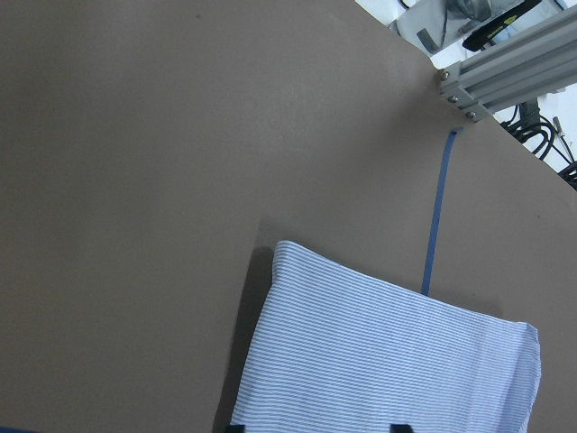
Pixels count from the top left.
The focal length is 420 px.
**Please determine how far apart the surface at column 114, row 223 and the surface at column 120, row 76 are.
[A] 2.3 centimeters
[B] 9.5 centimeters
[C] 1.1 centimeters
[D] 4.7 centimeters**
B

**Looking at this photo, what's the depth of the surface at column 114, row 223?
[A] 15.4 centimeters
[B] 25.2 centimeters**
B

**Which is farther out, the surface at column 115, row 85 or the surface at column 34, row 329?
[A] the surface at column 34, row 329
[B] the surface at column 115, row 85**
B

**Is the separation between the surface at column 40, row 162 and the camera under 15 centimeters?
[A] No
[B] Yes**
A

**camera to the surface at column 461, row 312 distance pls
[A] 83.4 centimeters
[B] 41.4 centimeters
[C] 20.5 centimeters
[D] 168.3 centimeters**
B

